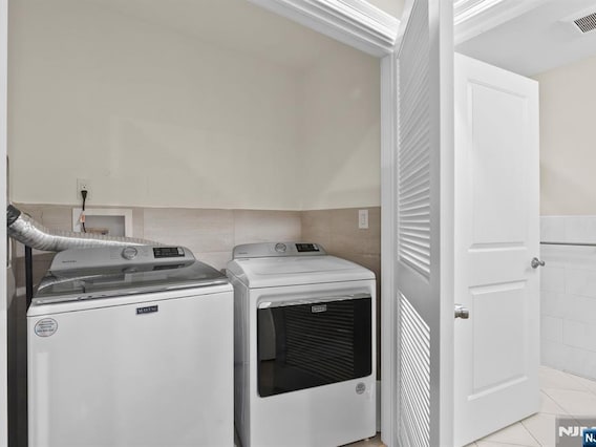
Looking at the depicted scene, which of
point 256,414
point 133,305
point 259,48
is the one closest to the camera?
point 133,305

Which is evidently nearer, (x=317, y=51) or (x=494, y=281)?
(x=494, y=281)

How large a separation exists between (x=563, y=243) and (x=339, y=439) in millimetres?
2132

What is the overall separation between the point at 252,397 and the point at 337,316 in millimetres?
546

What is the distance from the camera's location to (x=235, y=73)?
87.3 inches

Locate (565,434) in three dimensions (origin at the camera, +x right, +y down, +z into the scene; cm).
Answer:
(143, 114, 177)

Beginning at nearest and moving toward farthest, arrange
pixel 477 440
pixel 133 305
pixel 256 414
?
pixel 133 305 → pixel 256 414 → pixel 477 440

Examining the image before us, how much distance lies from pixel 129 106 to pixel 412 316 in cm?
185

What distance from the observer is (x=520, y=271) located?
1867mm

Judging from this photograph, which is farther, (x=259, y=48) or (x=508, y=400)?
(x=259, y=48)

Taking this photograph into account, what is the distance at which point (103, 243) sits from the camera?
4.78 feet

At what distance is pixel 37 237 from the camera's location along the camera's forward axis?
123 cm

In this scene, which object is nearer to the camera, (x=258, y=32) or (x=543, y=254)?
(x=258, y=32)

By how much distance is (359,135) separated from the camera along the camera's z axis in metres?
2.04

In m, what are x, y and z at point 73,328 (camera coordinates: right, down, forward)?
(-0.77, 0.36, 1.07)

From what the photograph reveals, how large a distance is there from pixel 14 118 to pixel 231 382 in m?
1.65

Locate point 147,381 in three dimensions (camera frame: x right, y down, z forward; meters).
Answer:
(-0.57, 0.59, 1.18)

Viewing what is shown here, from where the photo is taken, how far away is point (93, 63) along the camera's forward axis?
1.73 meters

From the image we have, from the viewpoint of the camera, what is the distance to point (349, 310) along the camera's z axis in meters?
1.64

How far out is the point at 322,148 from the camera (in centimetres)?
234

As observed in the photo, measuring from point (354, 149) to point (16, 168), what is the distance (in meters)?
1.85

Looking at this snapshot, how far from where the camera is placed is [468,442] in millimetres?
1676

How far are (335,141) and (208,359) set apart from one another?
159 centimetres
